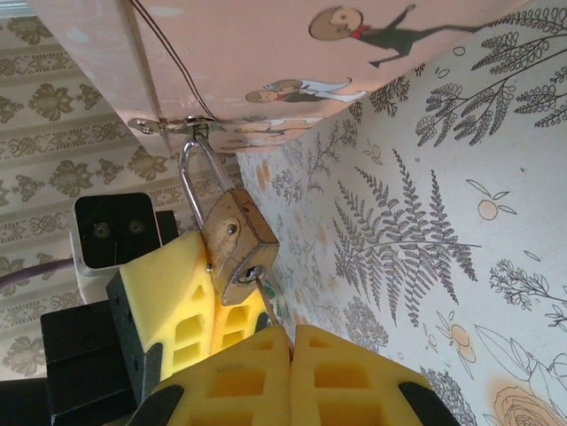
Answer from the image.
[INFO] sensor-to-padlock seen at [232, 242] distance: 107 millimetres
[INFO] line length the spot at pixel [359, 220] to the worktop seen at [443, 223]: 79 millimetres
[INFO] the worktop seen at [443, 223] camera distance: 152 millimetres
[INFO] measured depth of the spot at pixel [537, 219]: 110 millimetres
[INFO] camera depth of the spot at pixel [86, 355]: 151 millimetres
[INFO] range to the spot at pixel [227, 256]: 108 millimetres
